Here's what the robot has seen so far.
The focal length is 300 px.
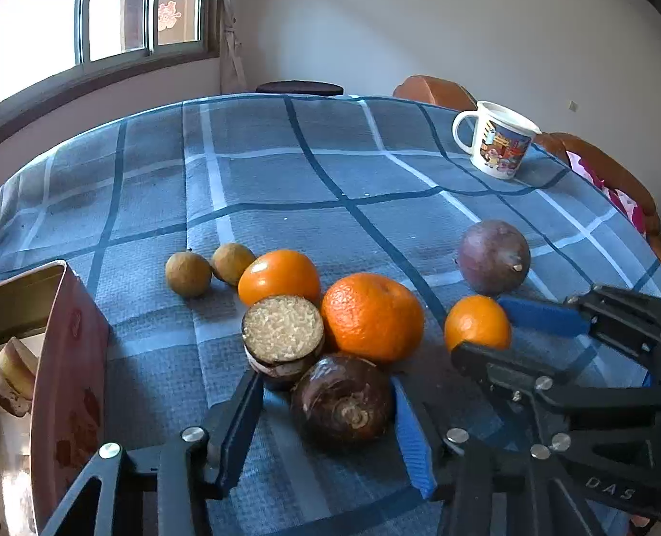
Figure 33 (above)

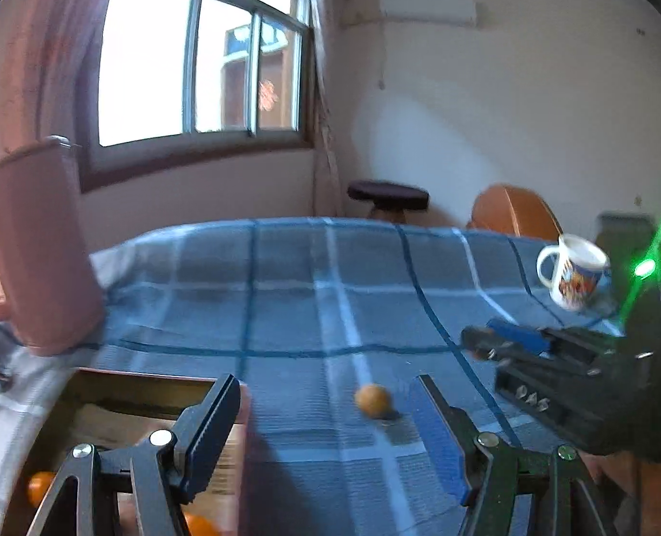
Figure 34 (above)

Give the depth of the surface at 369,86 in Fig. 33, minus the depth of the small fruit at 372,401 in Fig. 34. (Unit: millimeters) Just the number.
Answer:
1861
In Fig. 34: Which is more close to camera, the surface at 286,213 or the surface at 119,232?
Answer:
surface at 119,232
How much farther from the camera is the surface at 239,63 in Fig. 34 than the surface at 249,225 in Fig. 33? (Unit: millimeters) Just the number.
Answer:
1220
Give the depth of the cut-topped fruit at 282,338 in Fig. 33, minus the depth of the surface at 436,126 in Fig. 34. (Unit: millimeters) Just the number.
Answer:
-2014
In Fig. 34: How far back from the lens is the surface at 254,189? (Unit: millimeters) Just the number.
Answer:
1727
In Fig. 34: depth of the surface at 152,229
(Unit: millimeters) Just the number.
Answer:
1080
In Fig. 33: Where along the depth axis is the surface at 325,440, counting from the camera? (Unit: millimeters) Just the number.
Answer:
95
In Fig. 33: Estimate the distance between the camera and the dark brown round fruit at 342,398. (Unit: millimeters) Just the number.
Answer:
96
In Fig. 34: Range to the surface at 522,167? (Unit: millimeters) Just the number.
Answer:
1936
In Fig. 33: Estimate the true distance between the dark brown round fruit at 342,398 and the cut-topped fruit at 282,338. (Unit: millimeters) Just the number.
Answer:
32
